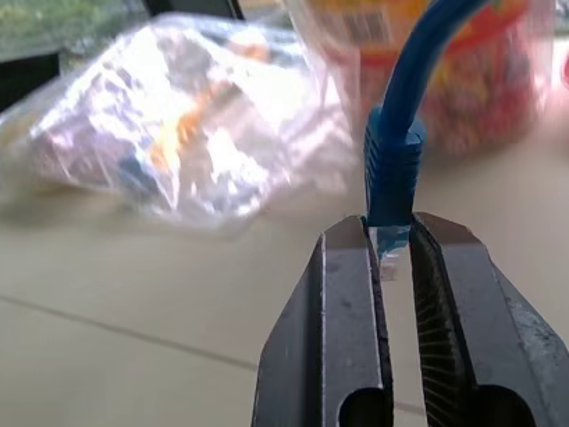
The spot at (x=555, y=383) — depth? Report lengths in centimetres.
Estimated at 5.9 centimetres.
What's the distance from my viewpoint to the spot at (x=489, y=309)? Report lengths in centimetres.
About 6.6 centimetres from the camera.
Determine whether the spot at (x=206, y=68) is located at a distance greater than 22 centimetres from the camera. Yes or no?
Yes
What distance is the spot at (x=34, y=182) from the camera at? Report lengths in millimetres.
Somewhere near 535 millimetres.
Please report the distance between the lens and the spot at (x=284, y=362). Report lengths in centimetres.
6.5 centimetres, roughly.
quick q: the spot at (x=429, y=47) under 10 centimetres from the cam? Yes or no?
Yes
